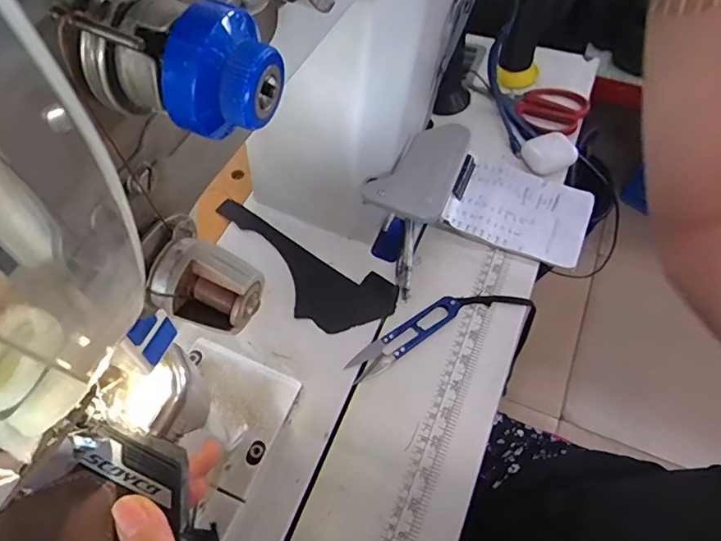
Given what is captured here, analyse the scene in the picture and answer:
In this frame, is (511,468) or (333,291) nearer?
(333,291)

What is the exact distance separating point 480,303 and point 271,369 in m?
0.20

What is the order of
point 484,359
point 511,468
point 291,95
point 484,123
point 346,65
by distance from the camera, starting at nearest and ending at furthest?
point 346,65
point 291,95
point 484,359
point 511,468
point 484,123

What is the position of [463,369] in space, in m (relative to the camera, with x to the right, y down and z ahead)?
(0.092, 0.088, 0.444)

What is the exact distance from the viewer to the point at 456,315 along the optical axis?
471mm

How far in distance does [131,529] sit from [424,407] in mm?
263

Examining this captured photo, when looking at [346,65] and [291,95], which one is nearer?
[346,65]

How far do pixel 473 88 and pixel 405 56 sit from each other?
38.4 centimetres

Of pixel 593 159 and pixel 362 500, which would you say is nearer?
pixel 362 500

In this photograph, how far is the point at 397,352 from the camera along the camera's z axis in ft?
1.48

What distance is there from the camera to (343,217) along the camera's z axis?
1.647 feet

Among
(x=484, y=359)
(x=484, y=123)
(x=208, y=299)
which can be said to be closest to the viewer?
(x=208, y=299)

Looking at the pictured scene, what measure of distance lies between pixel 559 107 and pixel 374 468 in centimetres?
49.0

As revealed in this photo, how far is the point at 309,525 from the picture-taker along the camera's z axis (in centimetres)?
38.0

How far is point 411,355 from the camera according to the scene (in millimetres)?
448

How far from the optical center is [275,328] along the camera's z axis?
461 mm

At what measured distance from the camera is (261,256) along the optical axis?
0.49m

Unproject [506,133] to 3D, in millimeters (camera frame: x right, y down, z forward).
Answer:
(181, -170, 619)

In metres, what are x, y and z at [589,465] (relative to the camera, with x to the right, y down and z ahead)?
(0.260, 0.222, 0.567)

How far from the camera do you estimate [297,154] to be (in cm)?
43.4

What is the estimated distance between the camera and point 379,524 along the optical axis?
1.250ft

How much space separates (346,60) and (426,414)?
0.28 metres

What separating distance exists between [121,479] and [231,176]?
382 mm
